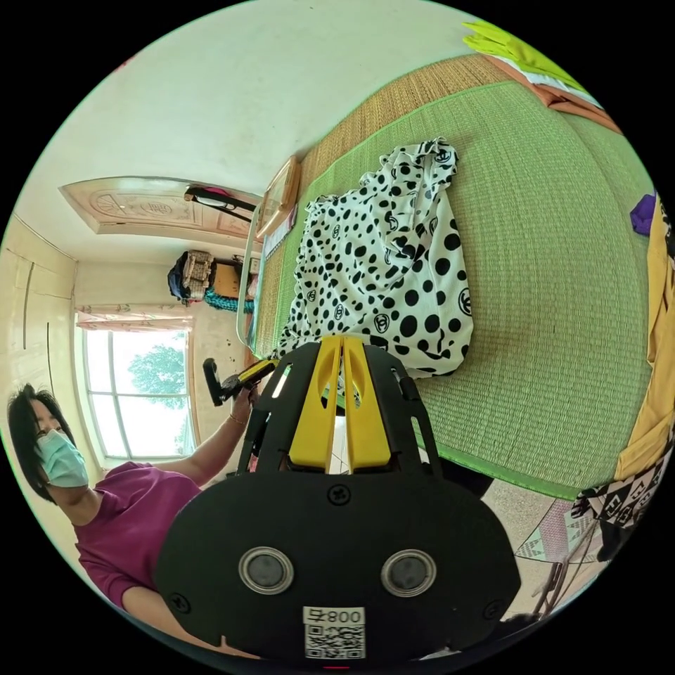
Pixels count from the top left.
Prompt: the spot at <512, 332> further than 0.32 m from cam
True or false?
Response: False

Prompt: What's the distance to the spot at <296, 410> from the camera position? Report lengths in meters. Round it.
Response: 0.07 m

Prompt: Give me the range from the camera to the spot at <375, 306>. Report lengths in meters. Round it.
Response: 0.33 m

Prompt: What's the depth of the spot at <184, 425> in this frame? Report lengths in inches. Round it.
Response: 100 in

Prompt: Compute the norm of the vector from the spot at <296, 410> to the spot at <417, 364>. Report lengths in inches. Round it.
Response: 9 in

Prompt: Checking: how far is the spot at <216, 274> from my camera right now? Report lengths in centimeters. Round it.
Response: 197 cm

